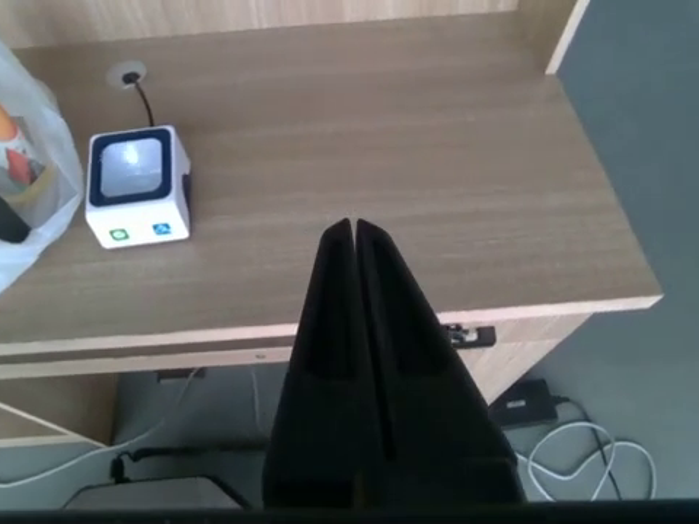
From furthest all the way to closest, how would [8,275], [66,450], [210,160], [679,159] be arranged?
1. [679,159]
2. [66,450]
3. [210,160]
4. [8,275]

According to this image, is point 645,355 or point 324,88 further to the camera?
point 645,355

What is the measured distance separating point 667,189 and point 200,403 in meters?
1.449

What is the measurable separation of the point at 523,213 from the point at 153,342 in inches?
15.60

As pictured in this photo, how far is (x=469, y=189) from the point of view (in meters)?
0.524

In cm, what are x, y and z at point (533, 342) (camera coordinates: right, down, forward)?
(21.6, 9.6, 57.8)

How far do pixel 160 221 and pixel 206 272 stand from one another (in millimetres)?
68

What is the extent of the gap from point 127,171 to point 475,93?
1.394 ft

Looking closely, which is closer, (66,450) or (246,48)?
(246,48)

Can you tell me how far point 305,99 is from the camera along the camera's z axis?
59.9 centimetres

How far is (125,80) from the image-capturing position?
0.621 m

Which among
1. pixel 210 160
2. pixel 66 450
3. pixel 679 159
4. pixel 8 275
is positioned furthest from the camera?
pixel 679 159

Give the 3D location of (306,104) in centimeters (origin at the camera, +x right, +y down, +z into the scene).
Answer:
(-5.6, -20.0, 59.5)

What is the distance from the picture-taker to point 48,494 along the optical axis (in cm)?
98.3

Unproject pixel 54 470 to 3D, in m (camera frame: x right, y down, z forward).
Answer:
(-0.668, 0.474, 1.009)

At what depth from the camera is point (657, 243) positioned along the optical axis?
4.480ft

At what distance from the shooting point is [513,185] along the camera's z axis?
1.735 ft

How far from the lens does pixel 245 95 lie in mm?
605

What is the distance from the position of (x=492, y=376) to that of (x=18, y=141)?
0.677 meters

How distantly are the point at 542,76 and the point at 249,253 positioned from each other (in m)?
0.442

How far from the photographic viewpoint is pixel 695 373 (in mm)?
1181

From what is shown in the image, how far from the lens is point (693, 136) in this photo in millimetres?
1583

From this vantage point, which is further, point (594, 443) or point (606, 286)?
point (594, 443)
